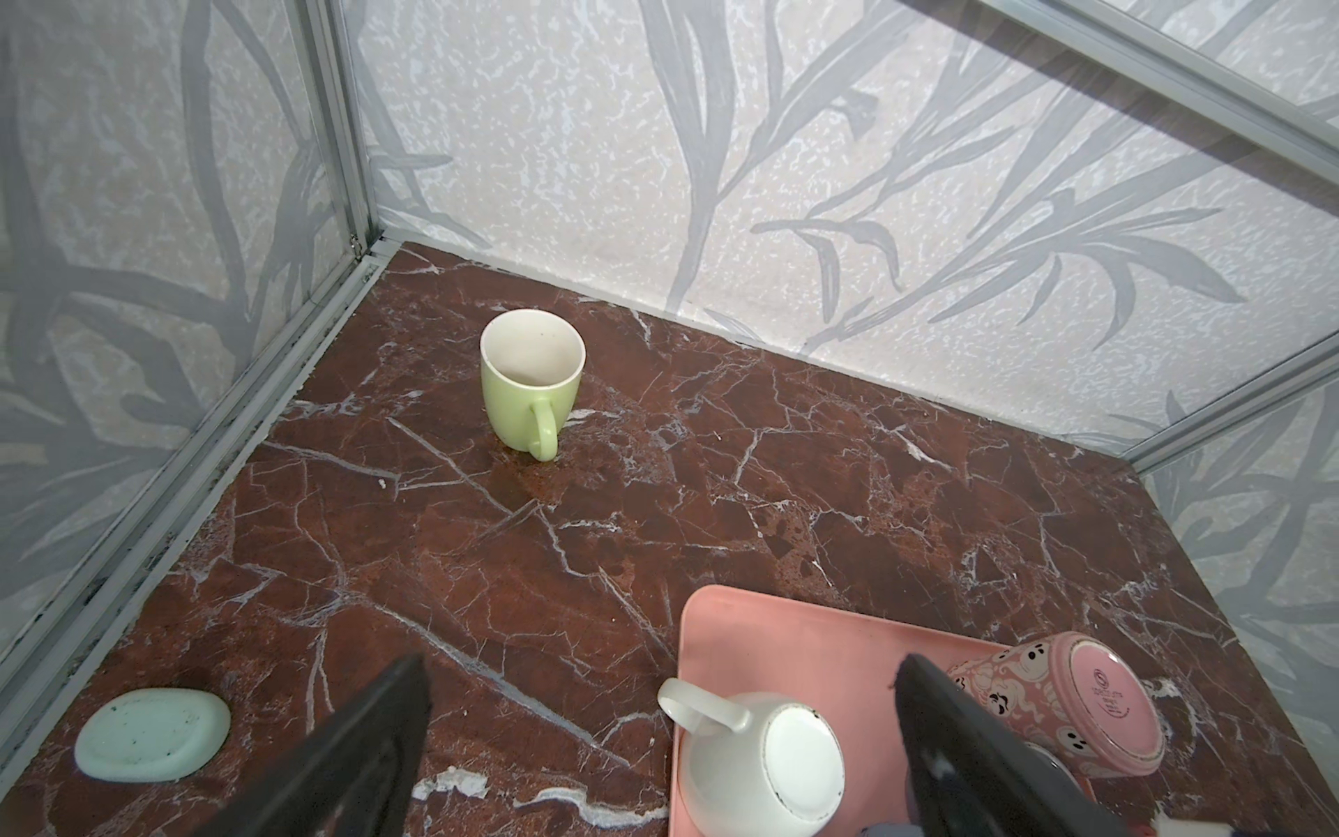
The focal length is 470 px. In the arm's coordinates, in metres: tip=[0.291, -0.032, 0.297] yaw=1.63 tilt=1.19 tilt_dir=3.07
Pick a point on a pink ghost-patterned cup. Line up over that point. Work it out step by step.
Pink ghost-patterned cup: at (1057, 687)
Going straight down, the gripper lands at: (529, 791)
Error right in the image ≈ 0.350 m
Error up in the image ≈ 0.052 m
Image right, in the arm's axes = (cos(yaw), sin(yaw)) = (cos(1.63), sin(1.63)) = (-0.059, 0.998)
Image up, in the arm's axes = (-sin(yaw), cos(yaw)) = (-0.998, -0.059)
Move = error right × image right + error up × image up = 0.350 × (-0.059, 0.998) + 0.052 × (-0.998, -0.059) = (-0.073, 0.346) m
Target = tip + move = (0.291, -0.032) + (-0.073, 0.346) = (0.218, 0.314) m
Distance to move = √((-0.073)² + 0.346²) = 0.354 m
Lined up already (within 0.02 m)? 0.354 ≥ 0.02, so no
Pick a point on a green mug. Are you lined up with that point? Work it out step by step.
Green mug: at (532, 350)
Going straight down, the gripper lands at: (529, 791)
Error right in the image ≈ -0.057 m
Error up in the image ≈ 0.294 m
Image right, in the arm's axes = (cos(yaw), sin(yaw)) = (cos(1.63), sin(1.63)) = (-0.059, 0.998)
Image up, in the arm's axes = (-sin(yaw), cos(yaw)) = (-0.998, -0.059)
Move = error right × image right + error up × image up = -0.057 × (-0.059, 0.998) + 0.294 × (-0.998, -0.059) = (-0.290, -0.074) m
Target = tip + move = (0.291, -0.032) + (-0.290, -0.074) = (0.001, -0.106) m
Distance to move = √((-0.290)² + (-0.074)²) = 0.299 m
Lined up (within 0.02 m)? 0.299 ≥ 0.02, so no
